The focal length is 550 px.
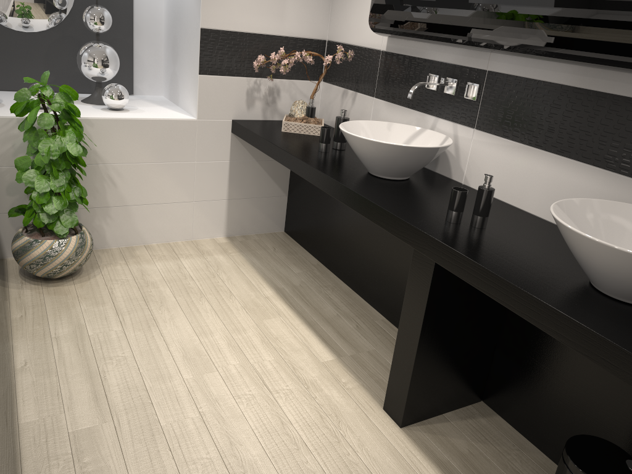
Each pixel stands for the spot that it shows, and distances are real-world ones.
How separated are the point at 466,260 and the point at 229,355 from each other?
129 centimetres

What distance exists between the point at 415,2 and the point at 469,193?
0.94m

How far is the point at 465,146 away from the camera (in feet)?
8.90

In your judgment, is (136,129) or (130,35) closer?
(136,129)

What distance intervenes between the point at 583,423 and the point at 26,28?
3.84 metres

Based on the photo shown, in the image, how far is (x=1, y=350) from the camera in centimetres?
244

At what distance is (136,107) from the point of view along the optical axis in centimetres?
365

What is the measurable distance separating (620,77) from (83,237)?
8.89ft

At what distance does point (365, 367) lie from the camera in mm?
2634

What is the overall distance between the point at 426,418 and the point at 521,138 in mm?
1284

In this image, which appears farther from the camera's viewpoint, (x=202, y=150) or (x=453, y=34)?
(x=202, y=150)

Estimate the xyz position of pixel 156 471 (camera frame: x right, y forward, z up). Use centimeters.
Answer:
(-56, 192, -89)

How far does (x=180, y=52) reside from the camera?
3.71m

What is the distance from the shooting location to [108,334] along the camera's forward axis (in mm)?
2646

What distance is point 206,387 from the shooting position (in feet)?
7.75

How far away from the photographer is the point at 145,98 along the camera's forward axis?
4000 millimetres

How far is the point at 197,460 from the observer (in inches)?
78.1

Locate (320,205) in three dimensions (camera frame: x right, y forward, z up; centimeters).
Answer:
(3, 364, 9)

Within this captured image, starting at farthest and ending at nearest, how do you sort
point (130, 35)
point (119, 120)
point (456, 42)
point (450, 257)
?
point (130, 35)
point (119, 120)
point (456, 42)
point (450, 257)

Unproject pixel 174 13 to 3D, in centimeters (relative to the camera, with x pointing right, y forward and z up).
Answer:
(-97, 376, 141)

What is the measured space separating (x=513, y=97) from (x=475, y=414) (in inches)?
55.6

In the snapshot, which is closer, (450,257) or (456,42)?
(450,257)

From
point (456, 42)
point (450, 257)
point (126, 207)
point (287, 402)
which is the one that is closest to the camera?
point (450, 257)
